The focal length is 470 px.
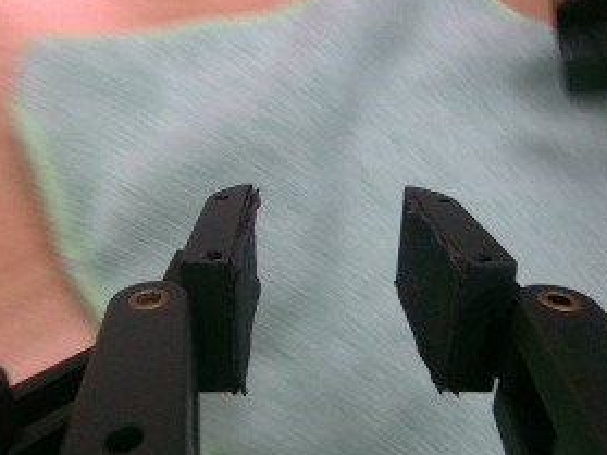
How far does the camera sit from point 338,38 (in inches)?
8.52

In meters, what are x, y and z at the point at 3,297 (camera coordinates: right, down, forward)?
(-0.081, 0.019, 0.125)

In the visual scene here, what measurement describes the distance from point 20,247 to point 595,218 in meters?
0.20

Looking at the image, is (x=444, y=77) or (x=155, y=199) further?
(x=444, y=77)

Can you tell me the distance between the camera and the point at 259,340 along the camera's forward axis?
133 millimetres

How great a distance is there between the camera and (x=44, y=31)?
0.18 m

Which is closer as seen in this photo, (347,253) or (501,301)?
(501,301)

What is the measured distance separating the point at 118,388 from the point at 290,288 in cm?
9.0

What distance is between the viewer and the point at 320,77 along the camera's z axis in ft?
0.65

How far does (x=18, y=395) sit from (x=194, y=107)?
0.13m

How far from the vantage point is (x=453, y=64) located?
224 mm

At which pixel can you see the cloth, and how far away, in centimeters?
[360, 114], 19.1 centimeters

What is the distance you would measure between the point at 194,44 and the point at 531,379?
0.579 feet

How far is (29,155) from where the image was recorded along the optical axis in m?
0.15

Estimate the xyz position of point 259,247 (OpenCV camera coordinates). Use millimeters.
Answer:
(-14, 6, 149)

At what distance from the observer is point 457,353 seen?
3.11 inches

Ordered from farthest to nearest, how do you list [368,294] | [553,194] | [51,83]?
[553,194]
[51,83]
[368,294]

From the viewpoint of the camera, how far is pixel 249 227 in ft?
0.30
